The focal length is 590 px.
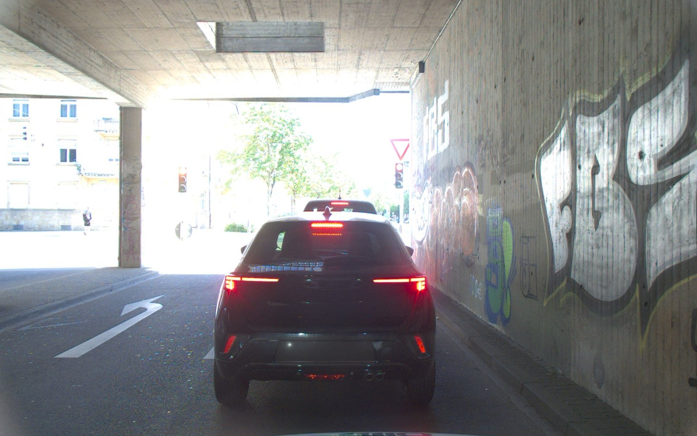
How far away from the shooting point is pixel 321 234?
4.83m

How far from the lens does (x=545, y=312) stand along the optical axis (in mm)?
6021

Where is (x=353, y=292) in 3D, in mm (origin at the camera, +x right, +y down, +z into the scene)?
(-9, 541, 4258)

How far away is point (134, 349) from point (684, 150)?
18.8ft

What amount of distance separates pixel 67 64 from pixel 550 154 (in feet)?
30.2

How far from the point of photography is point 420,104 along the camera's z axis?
14305mm

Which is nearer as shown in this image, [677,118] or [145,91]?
[677,118]

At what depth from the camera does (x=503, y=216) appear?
298 inches

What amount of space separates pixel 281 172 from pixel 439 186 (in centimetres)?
4823

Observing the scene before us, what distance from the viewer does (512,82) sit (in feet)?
23.2

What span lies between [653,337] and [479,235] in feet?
15.5

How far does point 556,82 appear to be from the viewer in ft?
19.0

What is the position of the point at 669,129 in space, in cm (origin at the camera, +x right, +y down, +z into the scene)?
(207, -53, 385)

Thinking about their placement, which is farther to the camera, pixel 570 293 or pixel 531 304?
pixel 531 304

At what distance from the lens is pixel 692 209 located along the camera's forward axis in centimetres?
363

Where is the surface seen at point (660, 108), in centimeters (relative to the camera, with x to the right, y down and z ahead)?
(206, -68, 395)

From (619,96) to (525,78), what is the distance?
225 centimetres

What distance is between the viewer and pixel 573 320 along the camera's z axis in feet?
17.6

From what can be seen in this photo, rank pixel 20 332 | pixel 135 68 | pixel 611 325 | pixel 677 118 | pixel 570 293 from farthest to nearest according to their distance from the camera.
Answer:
1. pixel 135 68
2. pixel 20 332
3. pixel 570 293
4. pixel 611 325
5. pixel 677 118

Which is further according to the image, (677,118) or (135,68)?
(135,68)

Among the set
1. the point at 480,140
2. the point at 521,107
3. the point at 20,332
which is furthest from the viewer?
the point at 480,140

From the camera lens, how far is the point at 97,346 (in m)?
6.78

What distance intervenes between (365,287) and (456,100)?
6.64 meters
